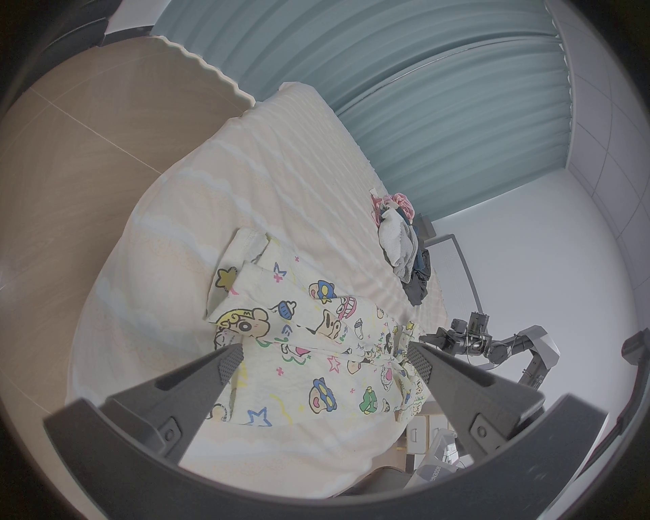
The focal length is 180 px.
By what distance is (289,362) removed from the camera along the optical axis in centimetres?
15.0

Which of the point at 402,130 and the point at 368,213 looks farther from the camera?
the point at 402,130

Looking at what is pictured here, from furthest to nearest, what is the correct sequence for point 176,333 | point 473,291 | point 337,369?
point 473,291 → point 337,369 → point 176,333

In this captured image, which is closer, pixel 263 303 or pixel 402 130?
pixel 263 303

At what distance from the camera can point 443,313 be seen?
1.276 metres

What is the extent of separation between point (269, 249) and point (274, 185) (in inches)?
5.24

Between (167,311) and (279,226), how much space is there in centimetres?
16.2

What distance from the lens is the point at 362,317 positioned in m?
0.285

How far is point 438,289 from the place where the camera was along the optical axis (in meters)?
1.371

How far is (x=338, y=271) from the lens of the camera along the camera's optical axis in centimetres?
30.9

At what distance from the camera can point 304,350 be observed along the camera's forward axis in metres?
0.173

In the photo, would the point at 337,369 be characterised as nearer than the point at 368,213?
Yes

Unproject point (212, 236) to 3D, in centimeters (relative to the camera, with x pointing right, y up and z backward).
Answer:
(-10.6, 2.3, -14.8)

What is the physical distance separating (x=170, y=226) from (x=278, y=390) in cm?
16.7

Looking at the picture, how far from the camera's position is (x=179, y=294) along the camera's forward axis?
0.359ft

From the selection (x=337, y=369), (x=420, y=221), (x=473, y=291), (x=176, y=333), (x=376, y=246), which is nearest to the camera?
(x=176, y=333)

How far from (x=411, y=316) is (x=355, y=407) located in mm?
546

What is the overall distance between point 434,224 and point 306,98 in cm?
208.5

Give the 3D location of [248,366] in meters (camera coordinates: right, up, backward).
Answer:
(-0.058, -0.081, -0.115)

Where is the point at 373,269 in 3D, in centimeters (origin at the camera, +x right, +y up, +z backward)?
(12.7, -2.6, -44.9)

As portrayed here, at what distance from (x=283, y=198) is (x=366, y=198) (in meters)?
0.486

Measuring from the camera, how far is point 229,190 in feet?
0.591

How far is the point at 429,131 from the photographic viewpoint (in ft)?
3.679
